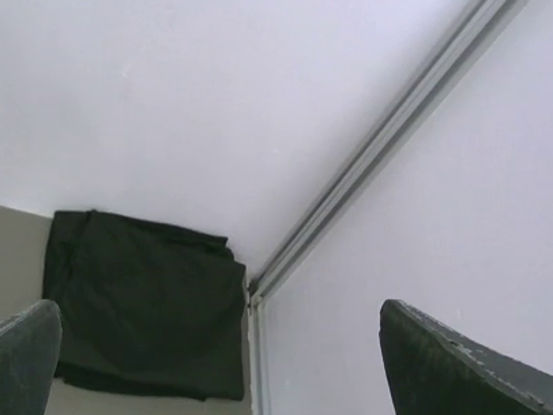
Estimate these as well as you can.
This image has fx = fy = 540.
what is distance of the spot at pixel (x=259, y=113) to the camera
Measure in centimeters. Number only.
62.0
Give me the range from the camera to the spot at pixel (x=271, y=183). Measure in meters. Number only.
0.700
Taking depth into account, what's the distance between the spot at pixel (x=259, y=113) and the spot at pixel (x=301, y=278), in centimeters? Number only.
23.7
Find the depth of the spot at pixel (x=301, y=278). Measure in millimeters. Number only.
728
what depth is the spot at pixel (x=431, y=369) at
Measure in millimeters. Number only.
110
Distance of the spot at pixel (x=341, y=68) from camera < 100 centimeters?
Yes
